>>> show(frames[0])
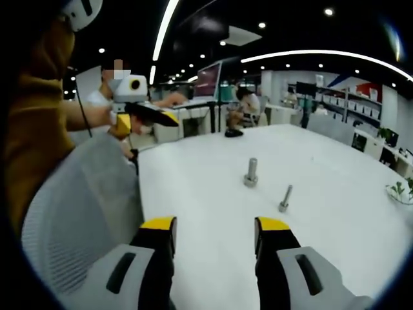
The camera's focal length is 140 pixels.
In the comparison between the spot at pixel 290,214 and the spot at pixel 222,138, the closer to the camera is the spot at pixel 290,214.
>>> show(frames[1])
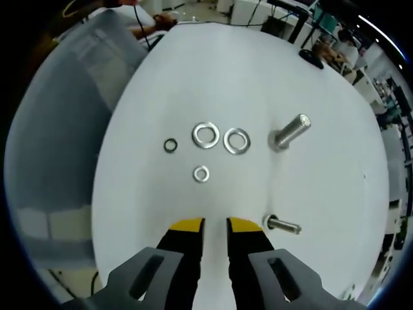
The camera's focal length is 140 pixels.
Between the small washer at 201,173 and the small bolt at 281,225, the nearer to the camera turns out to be the small bolt.
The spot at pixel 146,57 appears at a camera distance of 21.5 centimetres.
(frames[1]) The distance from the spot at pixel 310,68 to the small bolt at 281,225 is 42.9 centimetres.
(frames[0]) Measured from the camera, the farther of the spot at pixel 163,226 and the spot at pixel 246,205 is the spot at pixel 246,205.
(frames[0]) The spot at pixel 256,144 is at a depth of 58.0 centimetres.
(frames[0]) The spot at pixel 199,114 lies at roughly 209.5 centimetres from the camera.
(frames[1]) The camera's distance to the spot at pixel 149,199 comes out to 14.4 centimetres.
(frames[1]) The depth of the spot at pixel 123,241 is 12.5 centimetres.
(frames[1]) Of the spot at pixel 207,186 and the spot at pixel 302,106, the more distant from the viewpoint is the spot at pixel 302,106.
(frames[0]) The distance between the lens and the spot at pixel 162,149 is 54.7 centimetres.
